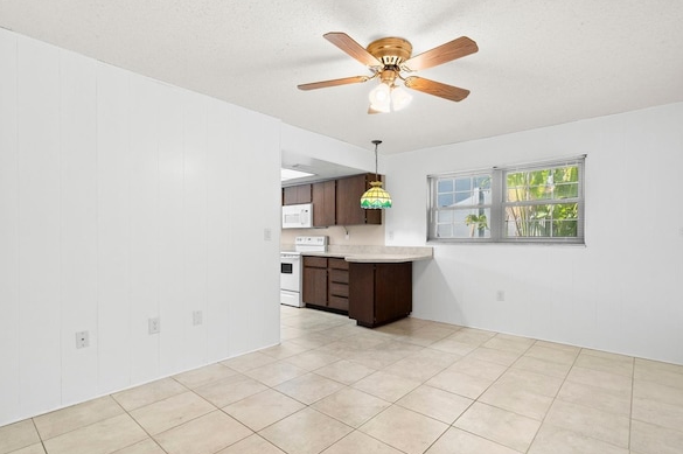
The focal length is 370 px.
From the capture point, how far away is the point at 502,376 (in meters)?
2.93

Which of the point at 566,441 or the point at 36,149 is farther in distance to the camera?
the point at 36,149

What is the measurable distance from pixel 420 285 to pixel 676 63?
3.39 m

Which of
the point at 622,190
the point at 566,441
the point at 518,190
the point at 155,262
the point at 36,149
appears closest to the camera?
the point at 566,441

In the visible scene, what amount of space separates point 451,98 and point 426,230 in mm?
2694

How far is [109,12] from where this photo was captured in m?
2.06

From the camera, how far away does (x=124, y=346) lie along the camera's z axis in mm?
2702

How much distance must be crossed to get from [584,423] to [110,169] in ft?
11.7

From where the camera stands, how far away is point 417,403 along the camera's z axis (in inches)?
96.7

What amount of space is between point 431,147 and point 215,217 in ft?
10.1

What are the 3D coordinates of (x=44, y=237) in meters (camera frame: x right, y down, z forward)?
(-1.89, 0.07, 2.37)

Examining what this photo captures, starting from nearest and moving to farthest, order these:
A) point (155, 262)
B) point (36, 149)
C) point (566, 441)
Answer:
point (566, 441) → point (36, 149) → point (155, 262)

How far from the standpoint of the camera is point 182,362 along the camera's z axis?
3047 mm

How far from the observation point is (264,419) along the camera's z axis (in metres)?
2.24

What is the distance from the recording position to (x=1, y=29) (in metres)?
2.25

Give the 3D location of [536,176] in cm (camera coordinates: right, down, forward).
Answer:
(227, -58, 422)

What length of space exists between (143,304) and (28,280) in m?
0.72

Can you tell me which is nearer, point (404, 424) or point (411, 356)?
point (404, 424)

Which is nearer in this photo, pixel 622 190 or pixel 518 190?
pixel 622 190

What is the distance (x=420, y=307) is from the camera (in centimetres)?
500

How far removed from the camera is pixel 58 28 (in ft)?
7.34

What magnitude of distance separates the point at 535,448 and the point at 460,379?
36.4 inches

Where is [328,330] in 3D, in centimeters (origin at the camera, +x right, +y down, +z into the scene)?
(-15, 124, 433)
